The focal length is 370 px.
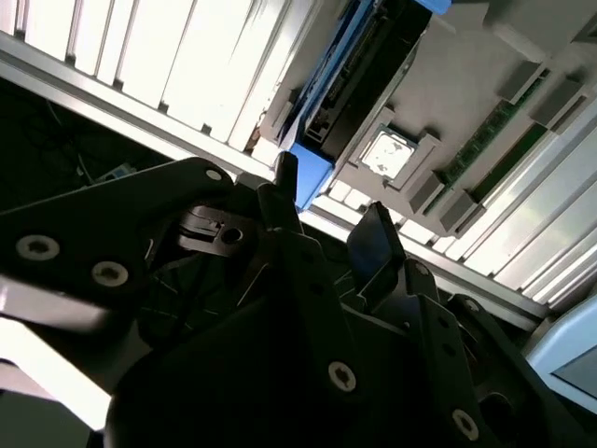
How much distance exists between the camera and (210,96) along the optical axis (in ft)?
0.993

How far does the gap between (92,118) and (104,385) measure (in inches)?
12.42

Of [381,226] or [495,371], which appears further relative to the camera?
[381,226]

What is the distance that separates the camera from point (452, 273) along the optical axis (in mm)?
384

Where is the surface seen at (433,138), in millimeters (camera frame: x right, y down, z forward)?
(108, -66, 292)

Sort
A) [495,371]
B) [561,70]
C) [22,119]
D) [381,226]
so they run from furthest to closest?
[22,119], [561,70], [381,226], [495,371]

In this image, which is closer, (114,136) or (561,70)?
(561,70)

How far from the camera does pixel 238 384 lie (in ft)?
0.210

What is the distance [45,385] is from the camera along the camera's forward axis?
0.216 ft

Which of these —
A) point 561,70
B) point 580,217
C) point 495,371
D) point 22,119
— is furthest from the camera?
point 22,119

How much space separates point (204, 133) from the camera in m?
0.320

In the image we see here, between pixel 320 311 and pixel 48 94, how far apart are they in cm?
33.9

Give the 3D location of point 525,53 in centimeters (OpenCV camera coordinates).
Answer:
(9.4, -6.9, 15.0)

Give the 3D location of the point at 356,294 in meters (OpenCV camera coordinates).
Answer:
(0.021, 0.025, 0.128)

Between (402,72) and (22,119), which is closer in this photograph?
(402,72)

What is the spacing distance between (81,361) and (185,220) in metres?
0.046

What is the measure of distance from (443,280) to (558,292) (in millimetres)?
124

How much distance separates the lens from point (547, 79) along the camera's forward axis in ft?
0.899

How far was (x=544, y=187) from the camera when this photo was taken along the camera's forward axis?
0.328 metres

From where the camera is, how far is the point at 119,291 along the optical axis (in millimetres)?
64

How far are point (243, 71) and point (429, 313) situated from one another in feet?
0.834

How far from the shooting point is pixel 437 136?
301mm

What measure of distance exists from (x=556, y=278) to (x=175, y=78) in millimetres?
413
